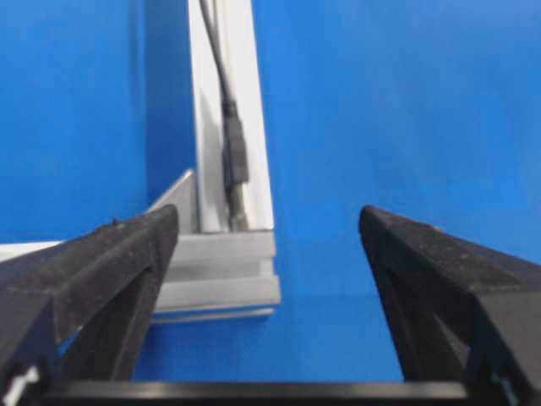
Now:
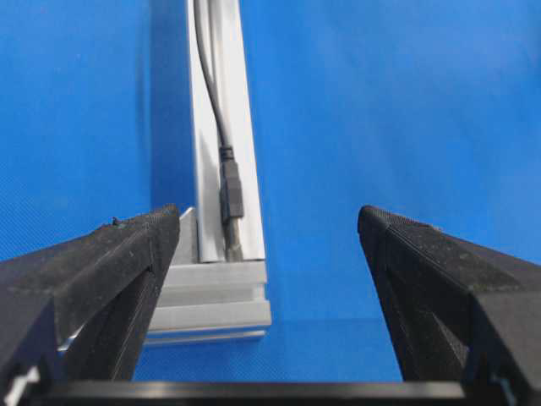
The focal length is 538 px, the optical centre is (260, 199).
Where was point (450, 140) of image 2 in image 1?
[476, 95]
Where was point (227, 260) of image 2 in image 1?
[231, 231]
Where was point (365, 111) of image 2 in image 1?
[383, 61]
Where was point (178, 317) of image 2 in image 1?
[177, 295]
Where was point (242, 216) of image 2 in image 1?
[247, 180]
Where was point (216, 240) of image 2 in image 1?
[219, 207]
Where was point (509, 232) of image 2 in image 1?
[540, 197]
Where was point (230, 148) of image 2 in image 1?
[233, 104]
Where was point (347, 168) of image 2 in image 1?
[364, 126]
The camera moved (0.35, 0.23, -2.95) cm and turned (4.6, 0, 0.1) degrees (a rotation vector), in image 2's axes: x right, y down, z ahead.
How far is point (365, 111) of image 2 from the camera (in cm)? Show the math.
In image 1: (383, 61)
Lens distortion: small
Corrected for the turn = (383, 61) rotated by (-4.6, 0, -0.1) degrees = (381, 106)
Parallax in x = 381 − 365 = 16 px
Pixels from centre = 381 − 260 = 121 px
Depth = (focal length × move right − pixels from centre × move ahead) ÷ parallax = (538 × 0.35 − 121 × (-2.95)) ÷ 16 = (188.3 − (-356.95)) ÷ 16 = 545.25 ÷ 16 = 34.1 cm
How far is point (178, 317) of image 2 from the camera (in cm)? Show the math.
In image 1: (177, 295)
Lens distortion: small
Corrected for the turn = (177, 295) rotated by (-4.6, 0, -0.1) degrees = (176, 340)
Parallax in y = 340 − 317 = 23 px
Pixels from centre = 340 − 199 = 141 px
Depth = (focal length × move down − pixels from centre × move ahead) ÷ parallax = (538 × 0.23 − 141 × (-2.95)) ÷ 23 = (123.74 − (-415.95)) ÷ 23 = 539.69 ÷ 23 = 23.5 cm
